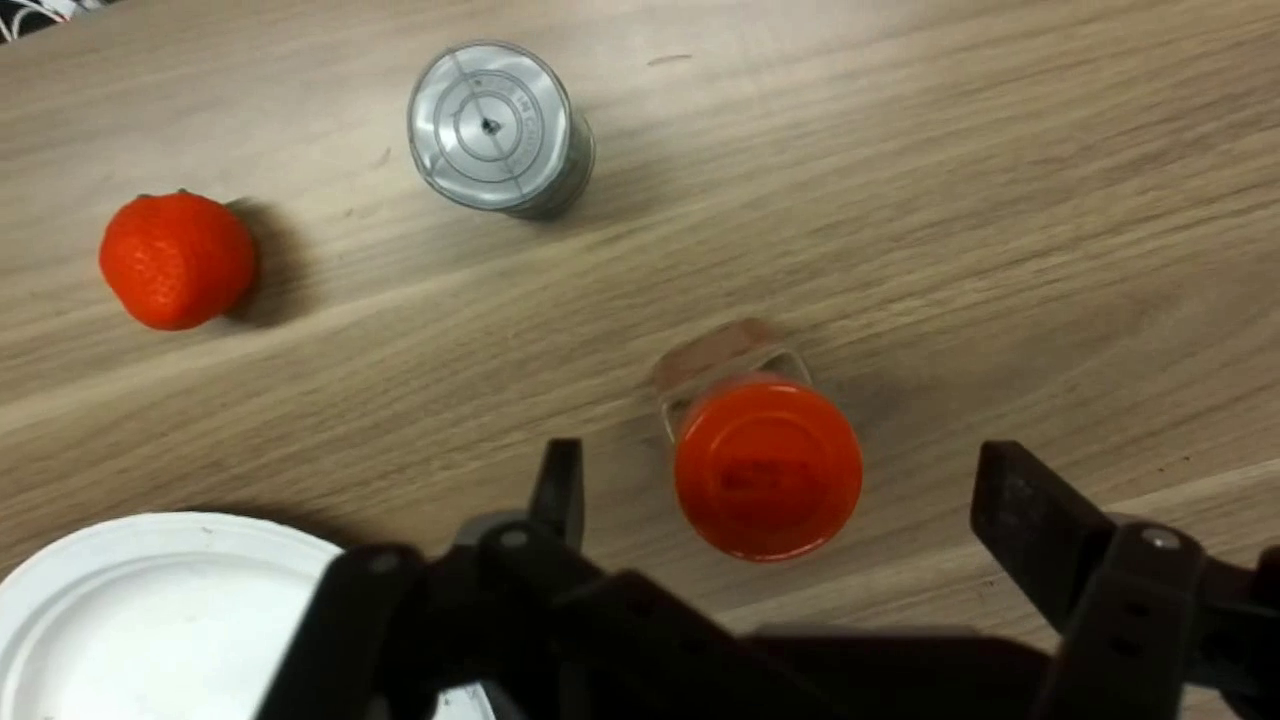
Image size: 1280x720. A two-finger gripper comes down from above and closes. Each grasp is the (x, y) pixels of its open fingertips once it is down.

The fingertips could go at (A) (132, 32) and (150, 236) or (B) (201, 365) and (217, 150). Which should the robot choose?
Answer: B

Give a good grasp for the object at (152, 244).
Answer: [[188, 161], [214, 354]]

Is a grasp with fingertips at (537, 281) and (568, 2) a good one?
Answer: Yes

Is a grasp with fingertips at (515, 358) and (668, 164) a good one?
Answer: No

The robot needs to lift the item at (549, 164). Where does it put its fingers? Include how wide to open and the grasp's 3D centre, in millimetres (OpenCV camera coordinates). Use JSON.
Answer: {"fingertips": [[453, 233], [569, 45]], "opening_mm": 68, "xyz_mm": [-42, -70, 228]}

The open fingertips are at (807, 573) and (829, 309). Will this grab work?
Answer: Yes

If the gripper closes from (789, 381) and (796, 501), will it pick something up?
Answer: No

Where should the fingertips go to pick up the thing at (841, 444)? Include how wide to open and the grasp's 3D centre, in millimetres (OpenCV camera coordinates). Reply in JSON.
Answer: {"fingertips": [[642, 494], [870, 389]], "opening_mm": 67, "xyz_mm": [30, 21, 197]}

